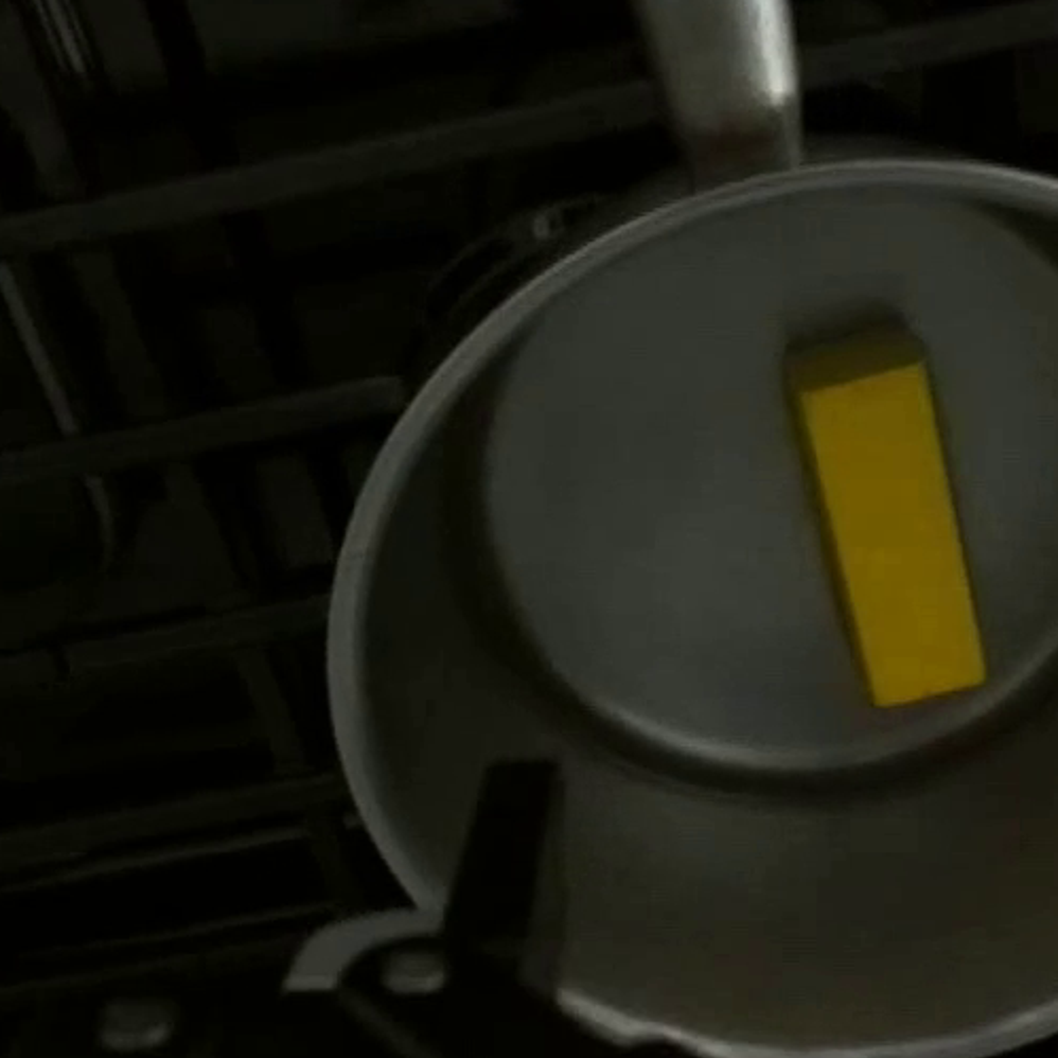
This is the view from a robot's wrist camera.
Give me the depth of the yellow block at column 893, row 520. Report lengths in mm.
About 336 millimeters from the camera.

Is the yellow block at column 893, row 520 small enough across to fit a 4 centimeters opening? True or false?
true

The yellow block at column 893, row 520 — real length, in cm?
I'd say 8.4 centimeters.

